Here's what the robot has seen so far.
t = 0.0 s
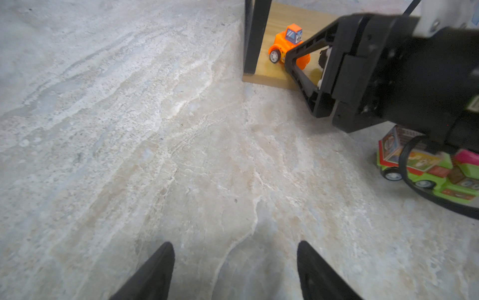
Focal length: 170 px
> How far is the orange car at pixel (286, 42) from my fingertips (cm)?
Something like 19.6 centimetres.
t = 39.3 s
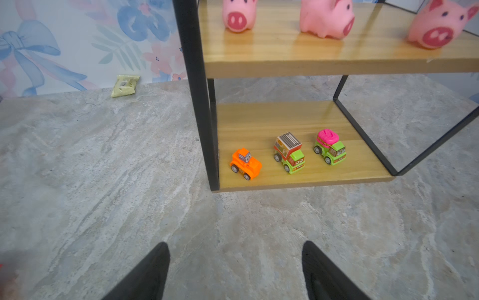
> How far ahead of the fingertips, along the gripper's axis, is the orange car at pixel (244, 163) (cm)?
Approximately 14.9 centimetres.
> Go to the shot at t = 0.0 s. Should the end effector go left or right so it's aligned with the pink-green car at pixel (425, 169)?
Right!
